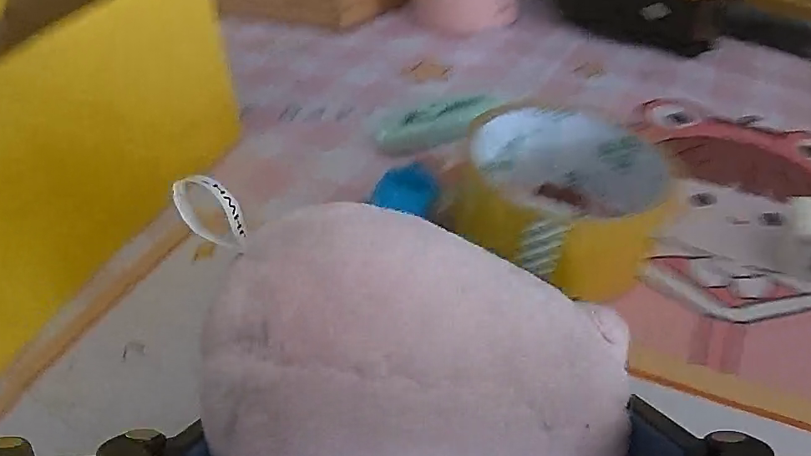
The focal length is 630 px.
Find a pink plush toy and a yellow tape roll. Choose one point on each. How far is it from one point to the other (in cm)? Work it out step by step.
Pink plush toy: at (402, 394), depth ≈ 9.6 cm
Yellow tape roll: at (605, 199), depth ≈ 27.7 cm
Gap across the image ≈ 9.6 cm
Depth gap = 27.7 - 9.6 = 18.1 cm
Total distance = √(gap across the image² + depth gap²) = √(9.6² + 18.1²) = 20.5 cm
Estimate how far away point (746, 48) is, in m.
0.427
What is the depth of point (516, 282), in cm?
10.9
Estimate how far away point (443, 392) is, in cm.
9.8
